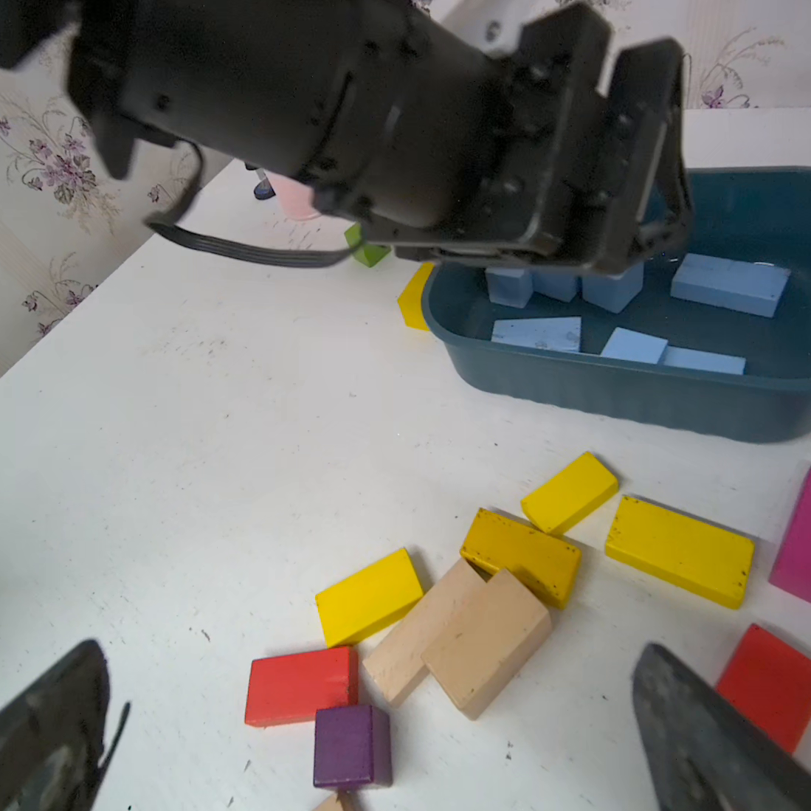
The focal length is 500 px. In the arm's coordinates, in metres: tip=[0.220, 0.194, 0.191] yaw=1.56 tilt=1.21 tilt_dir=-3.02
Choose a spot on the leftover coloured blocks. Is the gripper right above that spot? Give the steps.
Leftover coloured blocks: pixel (677, 550)
Going straight down, the gripper lands at: (508, 784)
Error right in the picture: about 0.099 m
Error up in the picture: about 0.085 m
Picture right, in the arm's axes = (cos(yaw), sin(yaw)) = (cos(1.56), sin(1.56)) = (0.011, 1.000)
Picture up, in the arm's axes = (-sin(yaw), cos(yaw)) = (-1.000, 0.011)
Move = error right * picture right + error up * picture up = 0.099 * (0.011, 1.000) + 0.085 * (-1.000, 0.011) = (-0.084, 0.100) m
New position = tip + move = (0.220, 0.194) + (-0.084, 0.100) = (0.136, 0.294) m
Length of the move = sqrt((-0.084)^2 + 0.100^2) = 0.131 m
Lined up (within 0.02 m)? 0.131 >= 0.02, so no
